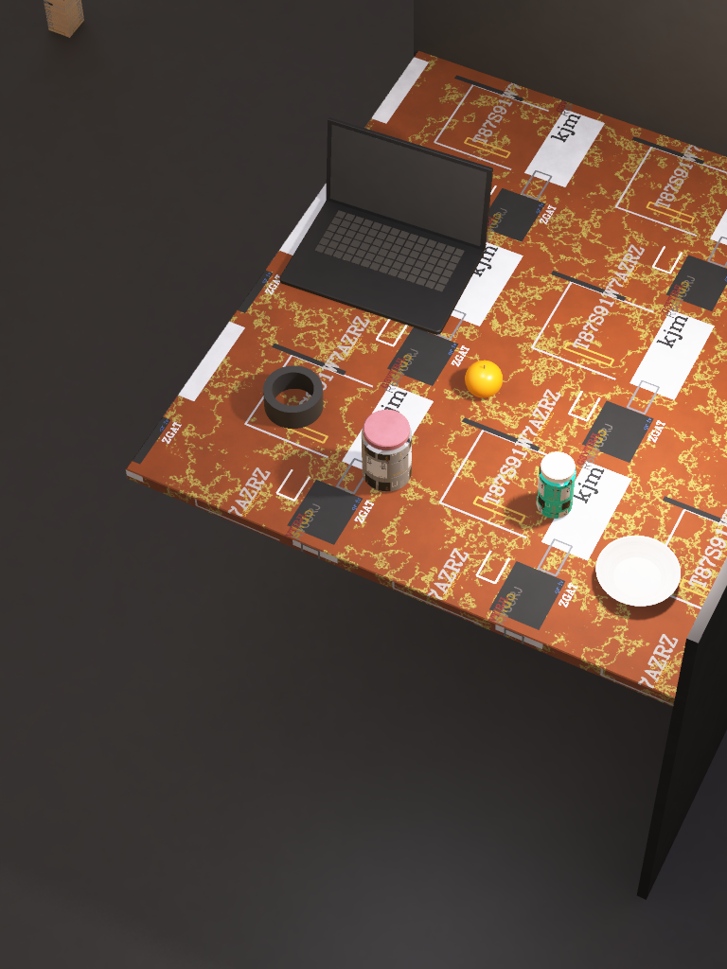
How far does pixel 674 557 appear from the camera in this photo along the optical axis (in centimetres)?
388.5

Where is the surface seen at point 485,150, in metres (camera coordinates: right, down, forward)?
(0.240, -0.659, 4.479)

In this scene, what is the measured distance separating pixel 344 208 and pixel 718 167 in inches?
29.17

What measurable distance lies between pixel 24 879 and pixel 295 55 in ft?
7.567

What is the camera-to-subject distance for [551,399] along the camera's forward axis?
411.7cm

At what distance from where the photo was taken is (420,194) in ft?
14.031

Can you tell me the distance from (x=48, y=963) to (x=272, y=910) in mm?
433

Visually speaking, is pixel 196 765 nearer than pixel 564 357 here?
No

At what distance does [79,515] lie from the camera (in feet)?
16.005

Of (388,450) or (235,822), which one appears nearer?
(388,450)

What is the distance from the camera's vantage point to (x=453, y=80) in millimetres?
4593

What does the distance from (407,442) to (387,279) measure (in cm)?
47.5

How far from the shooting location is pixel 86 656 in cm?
467.2

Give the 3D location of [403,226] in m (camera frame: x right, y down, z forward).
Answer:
(0.077, -0.495, 4.350)

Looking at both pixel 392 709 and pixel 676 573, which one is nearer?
pixel 676 573

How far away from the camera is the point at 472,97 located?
4565mm

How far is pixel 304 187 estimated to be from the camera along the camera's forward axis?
5423 mm

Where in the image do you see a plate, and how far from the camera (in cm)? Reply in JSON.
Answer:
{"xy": [638, 571], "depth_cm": 389.5}
